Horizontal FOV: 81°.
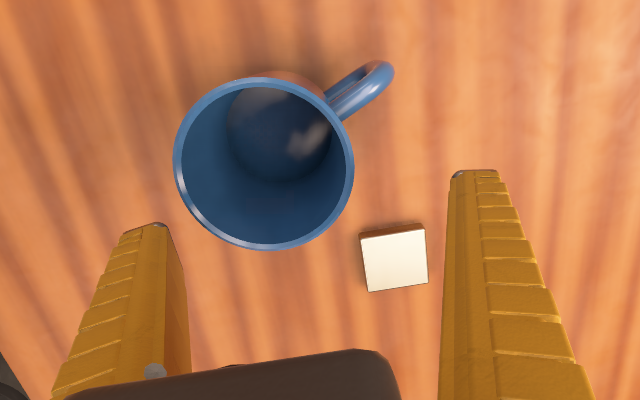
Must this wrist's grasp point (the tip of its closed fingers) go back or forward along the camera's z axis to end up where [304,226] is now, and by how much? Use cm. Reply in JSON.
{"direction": "forward", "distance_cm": 2.8}

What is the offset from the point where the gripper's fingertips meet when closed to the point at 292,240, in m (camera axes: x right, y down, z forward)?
(-0.010, 0.009, 0.020)

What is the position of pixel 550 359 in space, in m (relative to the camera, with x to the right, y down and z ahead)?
(0.040, 0.028, 0.066)

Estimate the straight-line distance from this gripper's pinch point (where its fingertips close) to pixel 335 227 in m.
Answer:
0.12

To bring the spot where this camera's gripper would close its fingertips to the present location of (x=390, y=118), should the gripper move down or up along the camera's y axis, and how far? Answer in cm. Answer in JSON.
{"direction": "up", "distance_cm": 6.7}

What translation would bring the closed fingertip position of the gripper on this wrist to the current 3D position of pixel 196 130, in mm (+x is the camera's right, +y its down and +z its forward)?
(-56, -45, 15)

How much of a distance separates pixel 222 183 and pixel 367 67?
10.6 cm

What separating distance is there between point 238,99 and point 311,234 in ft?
0.38

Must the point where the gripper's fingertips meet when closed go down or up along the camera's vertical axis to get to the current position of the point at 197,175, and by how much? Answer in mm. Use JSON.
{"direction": "up", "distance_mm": 24}

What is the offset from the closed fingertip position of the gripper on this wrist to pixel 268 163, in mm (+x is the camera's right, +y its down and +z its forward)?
(-32, -37, 97)

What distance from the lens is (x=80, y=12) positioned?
234 mm

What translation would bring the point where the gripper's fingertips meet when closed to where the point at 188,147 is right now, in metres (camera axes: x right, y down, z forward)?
(-0.059, -0.036, 0.011)

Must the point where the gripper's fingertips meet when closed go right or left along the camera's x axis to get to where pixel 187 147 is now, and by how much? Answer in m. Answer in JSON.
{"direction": "left", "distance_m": 0.059}

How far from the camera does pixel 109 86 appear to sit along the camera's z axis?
0.25 meters

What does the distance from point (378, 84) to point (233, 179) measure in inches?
4.42

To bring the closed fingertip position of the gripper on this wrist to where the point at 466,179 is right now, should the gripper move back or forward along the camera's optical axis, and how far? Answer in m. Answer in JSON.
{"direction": "back", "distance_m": 0.022}

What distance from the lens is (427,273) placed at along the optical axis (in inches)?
11.64

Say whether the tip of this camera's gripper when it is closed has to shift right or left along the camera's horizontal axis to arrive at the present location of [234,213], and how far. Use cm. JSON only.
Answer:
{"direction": "left", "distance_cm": 4.3}

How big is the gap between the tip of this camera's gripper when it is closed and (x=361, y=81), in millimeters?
70

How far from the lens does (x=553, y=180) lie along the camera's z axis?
0.28 meters
